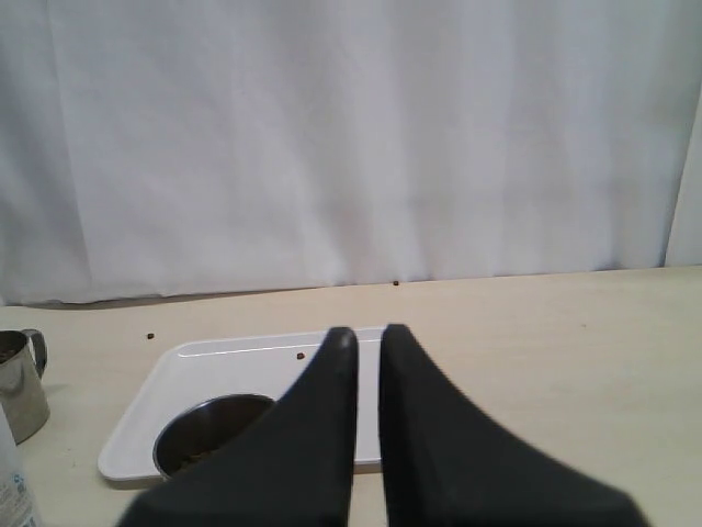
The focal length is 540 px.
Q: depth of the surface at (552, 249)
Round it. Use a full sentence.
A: Relative to the camera, the surface at (552, 249) sits at a depth of 0.71 metres.
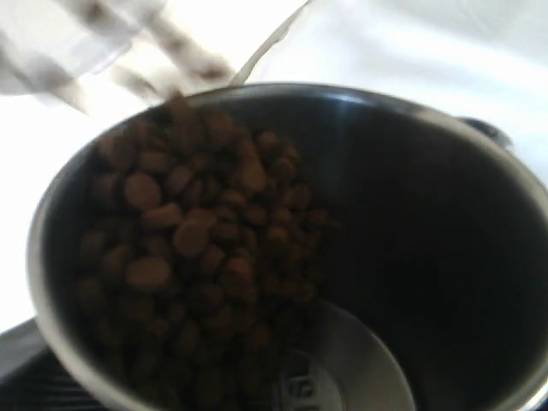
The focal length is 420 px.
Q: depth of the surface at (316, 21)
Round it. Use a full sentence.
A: Relative to the camera, the surface at (316, 21) sits at a depth of 0.55 metres.
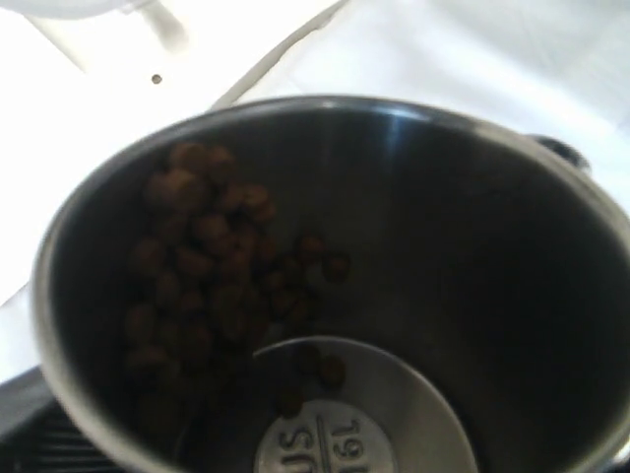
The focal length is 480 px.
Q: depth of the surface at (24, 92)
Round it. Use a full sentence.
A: Relative to the camera, the surface at (24, 92) sits at a depth of 0.31 metres.
